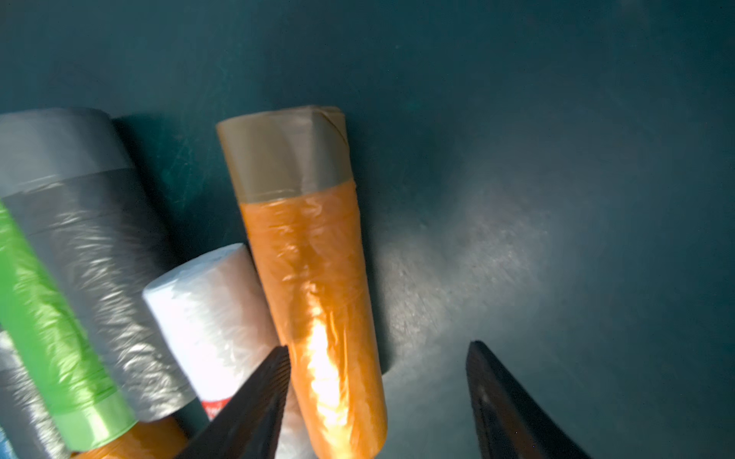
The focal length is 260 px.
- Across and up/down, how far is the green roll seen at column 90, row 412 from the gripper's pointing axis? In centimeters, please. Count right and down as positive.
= [-16.2, 7.0]
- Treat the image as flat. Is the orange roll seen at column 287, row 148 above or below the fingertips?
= Above.
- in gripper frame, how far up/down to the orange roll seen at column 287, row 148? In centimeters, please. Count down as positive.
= -6.9
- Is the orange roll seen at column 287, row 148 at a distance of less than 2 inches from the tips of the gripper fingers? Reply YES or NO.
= NO.
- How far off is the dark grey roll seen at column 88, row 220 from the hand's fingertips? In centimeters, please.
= 13.9
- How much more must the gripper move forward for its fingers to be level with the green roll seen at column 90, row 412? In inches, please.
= 0.9
